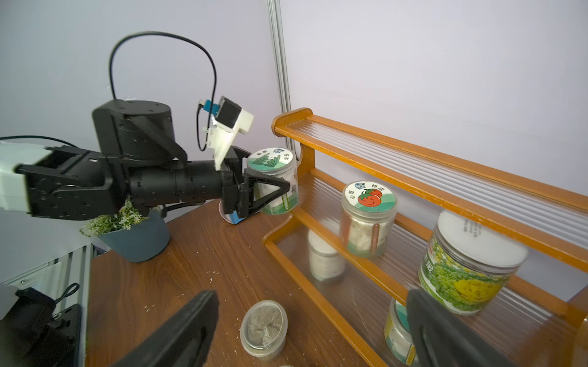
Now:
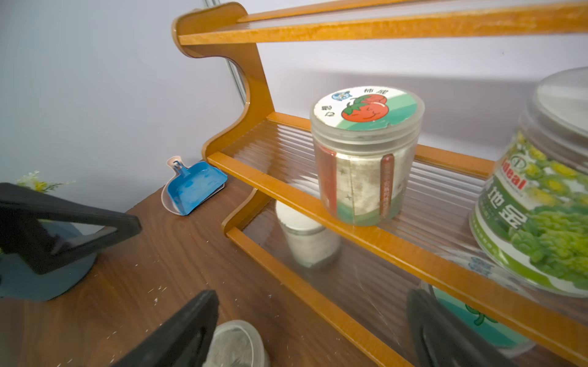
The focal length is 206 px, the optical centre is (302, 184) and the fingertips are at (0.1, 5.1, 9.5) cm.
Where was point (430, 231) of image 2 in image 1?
[396, 268]
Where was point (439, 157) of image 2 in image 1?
[408, 224]
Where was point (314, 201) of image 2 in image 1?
[334, 236]
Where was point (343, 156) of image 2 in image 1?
[355, 219]
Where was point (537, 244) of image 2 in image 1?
[436, 281]
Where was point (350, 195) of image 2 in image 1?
[355, 239]
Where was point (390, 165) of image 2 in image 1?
[377, 229]
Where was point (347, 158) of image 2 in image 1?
[357, 221]
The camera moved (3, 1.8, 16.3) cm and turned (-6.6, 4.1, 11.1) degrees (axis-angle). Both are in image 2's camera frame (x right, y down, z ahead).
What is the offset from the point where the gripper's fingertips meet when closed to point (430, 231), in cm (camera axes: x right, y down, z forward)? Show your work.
Same point in image 1: (396, 268)
Lens distortion: small
Without the rotation = (396, 268) rotated by (6.6, -4.1, -11.1) degrees = (387, 223)
Shift in x = 387 - 430 = -43 px
Pixels from centre = 387 - 302 = 85 px
Depth = (focal length * move right - pixels from centre * move ahead) / shift = (206 * 3 - 85 * 16.3) / (-43) = (618 - 1385.5) / (-43) = -767.5 / (-43) = 17.8 cm
Right of the camera ~ 11.1 cm
Down from the camera ~ 3.8 cm
From the fingertips = (right, down, depth) - fingertips = (11.1, 3.8, 17.8) - (0.1, 5.1, 9.5) = (11.0, -1.3, 8.3) cm
Is that point where the fingertips would close? no
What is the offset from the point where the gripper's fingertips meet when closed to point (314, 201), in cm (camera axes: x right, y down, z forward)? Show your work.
Same point in image 1: (334, 236)
Lens distortion: small, but non-square pixels can throw off triangulation
Depth ~ 20.8 cm
Right of the camera = (x - centre x) * depth / focal length = (314 - 302) * 20.8 / 206 = 1.2 cm
Down from the camera = (y - centre y) * depth / focal length = (201 - 184) * 20.8 / 206 = 1.7 cm
From the fingertips = (right, down, depth) - fingertips = (1.2, 1.7, 20.8) - (0.1, 5.1, 9.5) = (1.1, -3.4, 11.3) cm
Is that point where the fingertips would close? no
